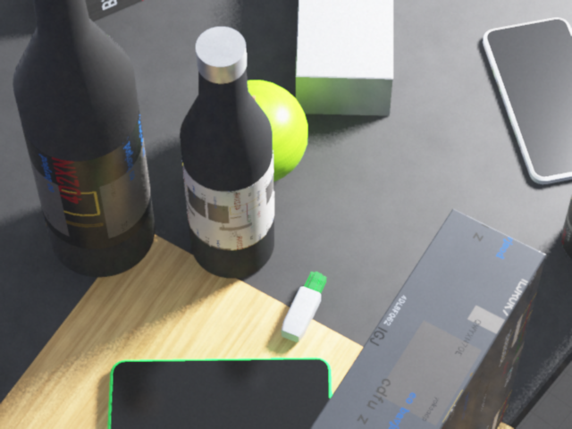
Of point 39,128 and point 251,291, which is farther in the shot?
point 251,291

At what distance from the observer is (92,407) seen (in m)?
1.15

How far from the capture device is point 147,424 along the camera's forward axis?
1131 mm

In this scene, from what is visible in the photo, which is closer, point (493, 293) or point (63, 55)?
point (493, 293)

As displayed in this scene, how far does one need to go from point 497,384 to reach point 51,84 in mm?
326

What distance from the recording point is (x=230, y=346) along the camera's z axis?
1171 millimetres

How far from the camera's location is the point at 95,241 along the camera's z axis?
45.55 inches

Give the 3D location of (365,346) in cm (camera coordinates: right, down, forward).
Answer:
(4.3, 7.2, 92.9)

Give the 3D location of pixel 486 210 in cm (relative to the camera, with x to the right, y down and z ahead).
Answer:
(14.6, -0.3, 123.0)

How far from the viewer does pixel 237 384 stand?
1.15 meters

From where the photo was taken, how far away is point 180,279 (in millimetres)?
1198

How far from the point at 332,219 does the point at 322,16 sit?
0.15 m

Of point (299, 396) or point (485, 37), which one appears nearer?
point (299, 396)

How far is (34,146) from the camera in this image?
1.08m

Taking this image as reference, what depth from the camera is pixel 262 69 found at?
4.255 ft

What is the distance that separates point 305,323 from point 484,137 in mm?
213

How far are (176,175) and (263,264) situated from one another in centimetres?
10.2
